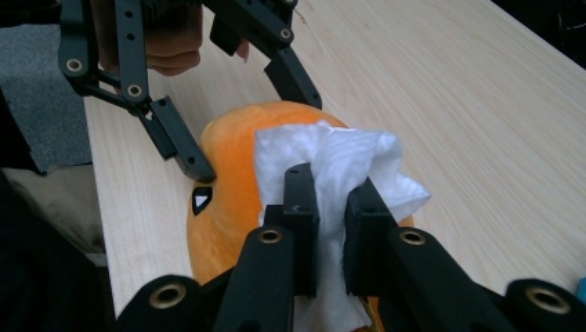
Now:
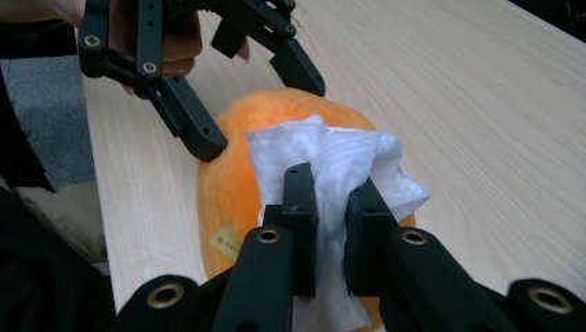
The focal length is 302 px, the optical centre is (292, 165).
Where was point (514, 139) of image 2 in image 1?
[505, 154]
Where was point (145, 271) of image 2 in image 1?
[144, 268]
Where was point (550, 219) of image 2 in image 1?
[532, 234]
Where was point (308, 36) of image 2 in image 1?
[313, 34]
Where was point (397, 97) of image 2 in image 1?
[397, 104]
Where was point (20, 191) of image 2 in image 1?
[6, 173]
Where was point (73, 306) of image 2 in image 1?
[67, 297]
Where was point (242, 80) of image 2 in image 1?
[245, 76]
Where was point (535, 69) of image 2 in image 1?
[528, 86]
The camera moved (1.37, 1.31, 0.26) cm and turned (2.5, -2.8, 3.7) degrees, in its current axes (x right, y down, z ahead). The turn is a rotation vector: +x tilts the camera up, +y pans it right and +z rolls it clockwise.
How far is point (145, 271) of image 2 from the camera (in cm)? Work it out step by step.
Match in image 1: (144, 268)
Lens distortion: small
Without the rotation = (144, 268) rotated by (-2.5, 2.8, -3.7) degrees = (167, 289)
Shift in x = 167 - 145 = 22 px
Pixels from centre = 167 - 292 = -125 px
Depth = (focal length * move right - pixels from centre * move ahead) / shift = (302 * 1.37 - (-125) * 0.26) / 22 = (413.74 - (-32.5)) / 22 = 446.24 / 22 = 20.3 cm
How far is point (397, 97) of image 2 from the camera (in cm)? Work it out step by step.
Match in image 1: (397, 104)
Lens distortion: small
Without the rotation = (397, 104) rotated by (-2.5, 2.8, -3.7) degrees = (409, 109)
Shift in x = 409 - 397 = 12 px
Pixels from centre = 409 - 292 = 117 px
Depth = (focal length * move right - pixels from centre * move ahead) / shift = (302 * 1.37 - 117 * 0.26) / 12 = (413.74 - 30.42) / 12 = 383.32 / 12 = 31.9 cm
